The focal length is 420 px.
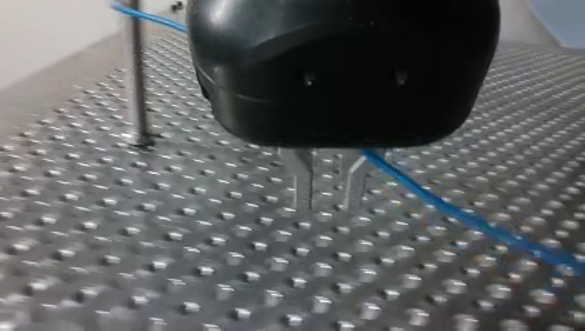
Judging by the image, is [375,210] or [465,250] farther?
[375,210]

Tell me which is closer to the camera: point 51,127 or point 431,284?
point 431,284

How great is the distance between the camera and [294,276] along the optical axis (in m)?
0.183

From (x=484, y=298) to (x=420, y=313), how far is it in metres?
0.033

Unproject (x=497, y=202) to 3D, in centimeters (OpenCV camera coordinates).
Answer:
(12.0, 1.4, 25.2)

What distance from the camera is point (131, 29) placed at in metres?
0.234

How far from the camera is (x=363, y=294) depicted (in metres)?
0.178

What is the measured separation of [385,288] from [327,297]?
0.027 meters

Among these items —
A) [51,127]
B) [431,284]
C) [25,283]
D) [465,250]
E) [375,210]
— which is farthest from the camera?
[51,127]

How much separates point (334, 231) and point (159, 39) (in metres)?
0.378

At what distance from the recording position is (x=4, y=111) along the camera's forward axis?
11.50 inches

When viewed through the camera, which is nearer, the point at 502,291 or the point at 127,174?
the point at 502,291

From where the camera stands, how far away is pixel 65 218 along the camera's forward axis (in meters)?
0.201

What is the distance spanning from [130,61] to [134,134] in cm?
4.7

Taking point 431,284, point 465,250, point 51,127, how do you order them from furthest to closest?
point 51,127
point 465,250
point 431,284

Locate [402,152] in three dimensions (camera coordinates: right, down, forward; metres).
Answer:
(0.074, -0.018, 0.296)

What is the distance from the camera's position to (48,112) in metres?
0.297

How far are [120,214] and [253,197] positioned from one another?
6.8 centimetres

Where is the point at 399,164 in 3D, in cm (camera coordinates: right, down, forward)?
(6.9, -0.9, 28.2)

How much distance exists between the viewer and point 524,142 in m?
0.331

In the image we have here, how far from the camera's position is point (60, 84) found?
1.124 ft

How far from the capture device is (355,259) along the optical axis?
0.196 metres

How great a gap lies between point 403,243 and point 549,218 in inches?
3.86
